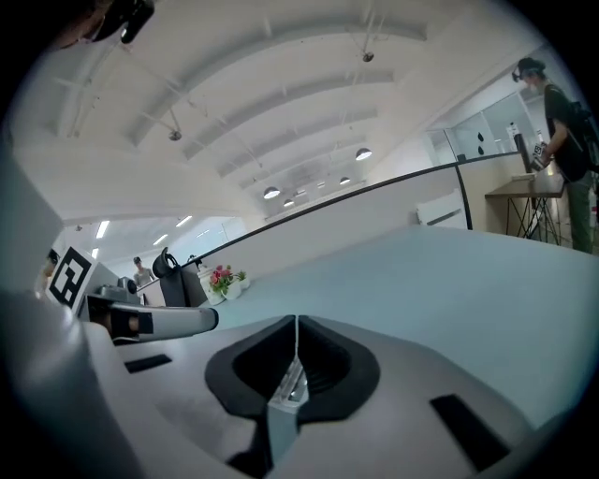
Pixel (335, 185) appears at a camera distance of 6.90 m.
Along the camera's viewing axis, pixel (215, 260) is 0.79 m out.
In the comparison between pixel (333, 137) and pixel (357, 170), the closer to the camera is pixel (333, 137).
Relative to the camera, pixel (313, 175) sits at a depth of 6.26 m.
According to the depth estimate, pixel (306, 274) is 0.55 m from the camera.
